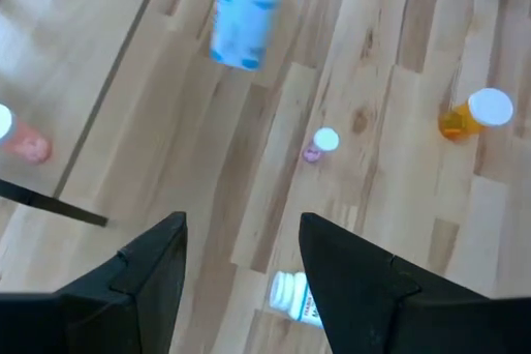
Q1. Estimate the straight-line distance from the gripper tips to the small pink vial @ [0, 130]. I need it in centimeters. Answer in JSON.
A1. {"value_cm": 18.7}

